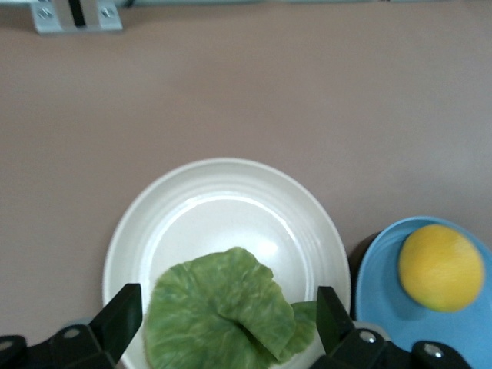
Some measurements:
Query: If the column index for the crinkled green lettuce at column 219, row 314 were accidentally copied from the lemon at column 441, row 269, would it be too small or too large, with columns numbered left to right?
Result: too large
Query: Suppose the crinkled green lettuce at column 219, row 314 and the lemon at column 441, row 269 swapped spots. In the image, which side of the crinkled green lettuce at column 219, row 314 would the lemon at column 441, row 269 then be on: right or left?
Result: left
